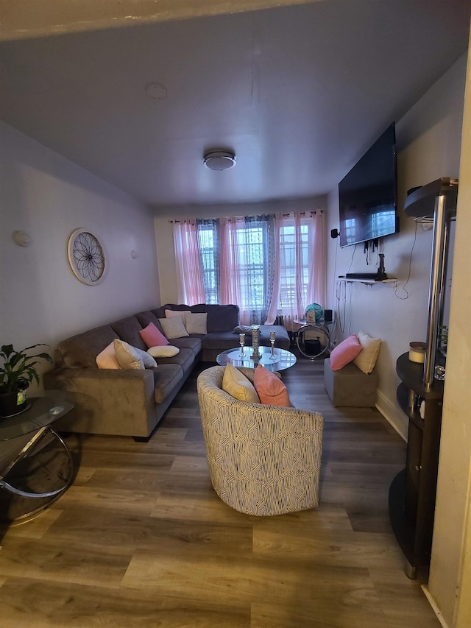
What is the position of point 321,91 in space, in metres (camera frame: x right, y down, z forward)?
(0.56, -1.46, 1.67)

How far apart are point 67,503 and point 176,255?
3793 millimetres

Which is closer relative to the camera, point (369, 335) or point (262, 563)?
point (262, 563)

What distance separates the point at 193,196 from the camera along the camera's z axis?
389 centimetres

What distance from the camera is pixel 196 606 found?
1096mm

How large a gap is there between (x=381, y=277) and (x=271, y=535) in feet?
6.89

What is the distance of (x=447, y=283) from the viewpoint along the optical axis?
1555mm

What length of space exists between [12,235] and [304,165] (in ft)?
9.49

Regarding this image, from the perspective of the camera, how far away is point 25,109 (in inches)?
69.0

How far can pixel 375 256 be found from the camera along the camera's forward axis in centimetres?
257

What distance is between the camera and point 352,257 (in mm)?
3229

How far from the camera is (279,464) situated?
1.38 meters

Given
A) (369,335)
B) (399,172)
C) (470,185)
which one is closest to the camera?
(470,185)

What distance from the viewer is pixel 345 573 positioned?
3.93 ft

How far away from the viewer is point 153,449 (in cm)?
209

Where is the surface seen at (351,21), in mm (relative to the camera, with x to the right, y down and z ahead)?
(544, -1371, 1188)

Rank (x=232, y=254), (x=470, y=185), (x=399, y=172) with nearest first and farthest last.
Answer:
(x=470, y=185) < (x=399, y=172) < (x=232, y=254)

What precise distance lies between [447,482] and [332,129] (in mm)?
2483

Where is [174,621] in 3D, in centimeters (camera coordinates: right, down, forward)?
(-25, 127, 105)

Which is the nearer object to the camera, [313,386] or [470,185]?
[470,185]

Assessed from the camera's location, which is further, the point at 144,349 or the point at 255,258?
the point at 255,258

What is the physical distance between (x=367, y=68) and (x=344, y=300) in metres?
2.64

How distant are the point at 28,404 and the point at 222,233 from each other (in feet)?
11.8
